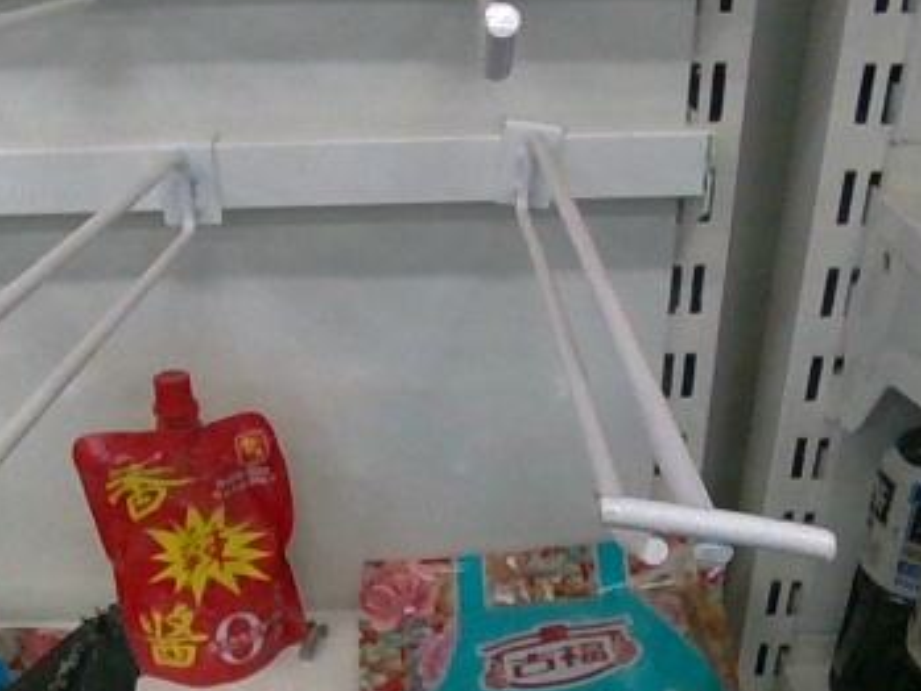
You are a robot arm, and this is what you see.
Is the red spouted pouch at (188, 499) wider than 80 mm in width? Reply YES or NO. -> YES
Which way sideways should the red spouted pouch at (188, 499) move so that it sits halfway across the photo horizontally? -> Right
